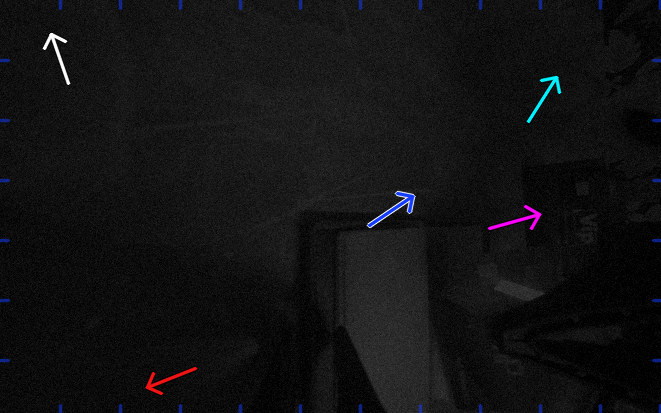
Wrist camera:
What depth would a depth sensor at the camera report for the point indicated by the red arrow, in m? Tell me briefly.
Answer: Estimated at 0.071 m.
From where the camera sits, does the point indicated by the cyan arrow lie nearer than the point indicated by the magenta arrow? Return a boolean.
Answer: false
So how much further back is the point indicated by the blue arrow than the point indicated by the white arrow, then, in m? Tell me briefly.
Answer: Around 0.075 m deeper.
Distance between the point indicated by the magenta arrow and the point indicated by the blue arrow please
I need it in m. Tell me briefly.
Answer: The distance is about 0.172 m.
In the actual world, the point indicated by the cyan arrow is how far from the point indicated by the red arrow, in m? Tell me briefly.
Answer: Around 0.456 m, point to point.
